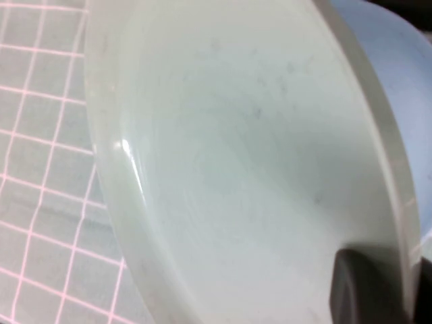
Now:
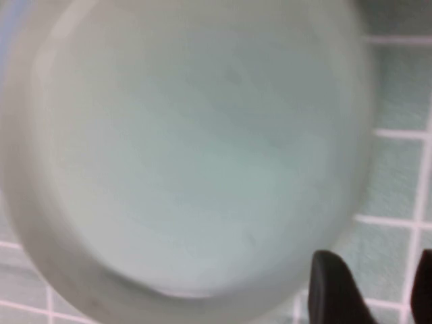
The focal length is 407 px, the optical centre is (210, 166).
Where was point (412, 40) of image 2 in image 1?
out of view
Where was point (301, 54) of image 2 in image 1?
[416, 106]
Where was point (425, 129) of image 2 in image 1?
out of view
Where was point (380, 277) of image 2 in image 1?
out of view
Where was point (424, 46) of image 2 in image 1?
out of view
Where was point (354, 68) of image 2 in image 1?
out of view
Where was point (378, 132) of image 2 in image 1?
out of view
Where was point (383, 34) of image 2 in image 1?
out of view
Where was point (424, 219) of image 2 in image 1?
out of view
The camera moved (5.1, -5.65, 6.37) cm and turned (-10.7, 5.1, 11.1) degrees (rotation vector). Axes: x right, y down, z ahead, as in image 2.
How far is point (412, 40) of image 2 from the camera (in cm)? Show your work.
In image 1: out of view, so can't triangulate
Estimated depth ~ 18.6 cm
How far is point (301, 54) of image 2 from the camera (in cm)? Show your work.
In image 1: (416, 106)
Lens distortion: small
With the camera's turn undone = (416, 106) rotated by (10.7, -5.1, -11.1) degrees = (359, -7)
Disparity in y = -7 - 54 = -61 px
Pixels from centre = -7 - 166 = -173 px
Depth = (focal length * move down - pixels from centre * move ahead) / disparity = (407 * (-5.65) - (-173) * 6.37) / (-61) = (-2299.55 - (-1102.01)) / (-61) = -1197.54 / (-61) = 19.6 cm
